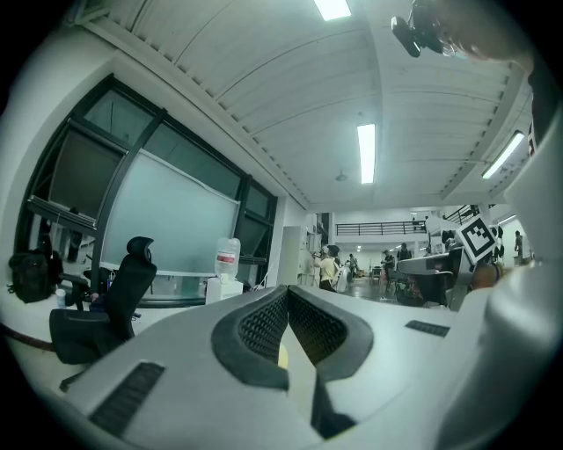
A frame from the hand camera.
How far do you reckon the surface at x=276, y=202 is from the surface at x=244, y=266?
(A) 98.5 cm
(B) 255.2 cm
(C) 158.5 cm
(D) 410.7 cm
C
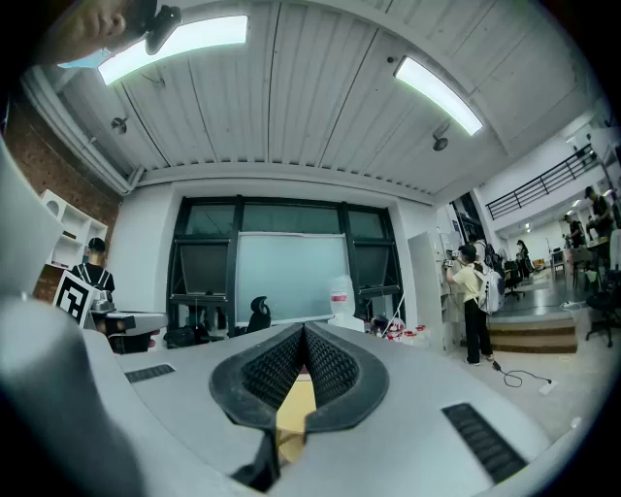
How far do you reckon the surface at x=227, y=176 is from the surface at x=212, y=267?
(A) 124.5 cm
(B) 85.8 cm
A
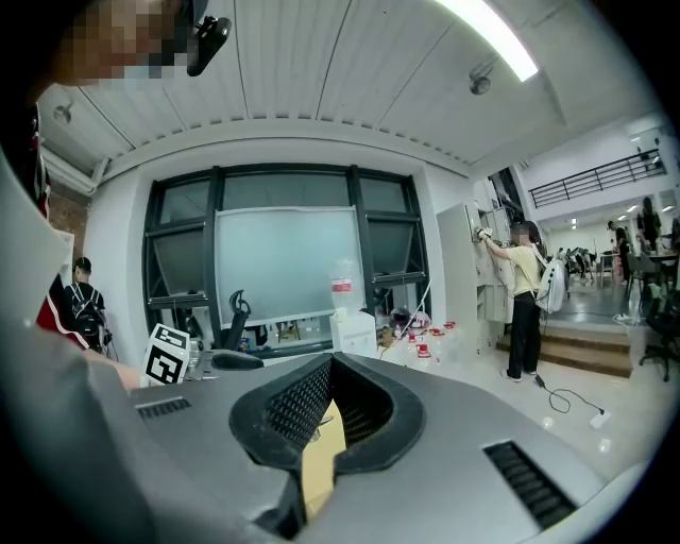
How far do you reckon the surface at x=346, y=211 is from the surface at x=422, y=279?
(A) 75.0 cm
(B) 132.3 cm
B
